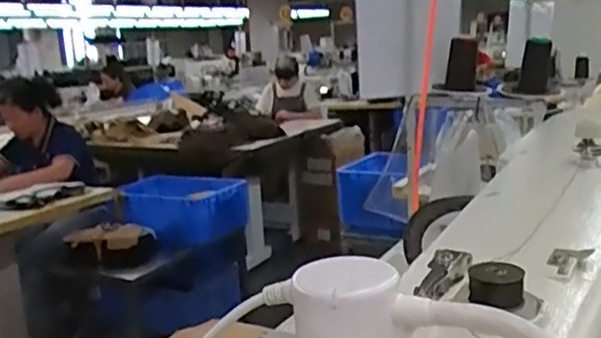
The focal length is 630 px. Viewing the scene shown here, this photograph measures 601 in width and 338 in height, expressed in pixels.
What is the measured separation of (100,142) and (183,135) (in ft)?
1.19

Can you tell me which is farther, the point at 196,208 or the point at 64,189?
the point at 196,208

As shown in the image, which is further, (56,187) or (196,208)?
(196,208)

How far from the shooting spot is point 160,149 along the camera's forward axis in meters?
2.82

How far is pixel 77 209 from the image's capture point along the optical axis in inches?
82.80

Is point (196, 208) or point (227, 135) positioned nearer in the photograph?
point (196, 208)

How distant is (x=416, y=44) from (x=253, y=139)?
5.505 ft

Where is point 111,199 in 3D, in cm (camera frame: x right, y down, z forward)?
(-66.9, 10.9, 224.6)

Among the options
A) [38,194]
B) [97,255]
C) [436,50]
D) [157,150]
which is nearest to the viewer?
[436,50]

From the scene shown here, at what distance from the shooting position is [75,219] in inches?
84.56

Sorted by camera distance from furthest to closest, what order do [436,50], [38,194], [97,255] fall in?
[97,255]
[38,194]
[436,50]

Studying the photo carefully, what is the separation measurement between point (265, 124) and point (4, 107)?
1132 millimetres

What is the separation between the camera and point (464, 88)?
120.9cm

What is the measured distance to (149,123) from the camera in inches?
113.85

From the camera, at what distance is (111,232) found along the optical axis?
6.964 ft

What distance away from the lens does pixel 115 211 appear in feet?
7.33

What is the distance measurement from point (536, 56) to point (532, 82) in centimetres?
4.8

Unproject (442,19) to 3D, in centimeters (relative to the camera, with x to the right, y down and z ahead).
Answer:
(25.8, -27.3, 115.5)

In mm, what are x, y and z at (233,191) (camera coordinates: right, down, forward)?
(-241, 81, 2276)

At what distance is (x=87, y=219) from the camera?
7.244 feet

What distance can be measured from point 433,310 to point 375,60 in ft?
3.54

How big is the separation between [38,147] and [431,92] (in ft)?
5.28

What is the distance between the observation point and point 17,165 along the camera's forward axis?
7.877 feet
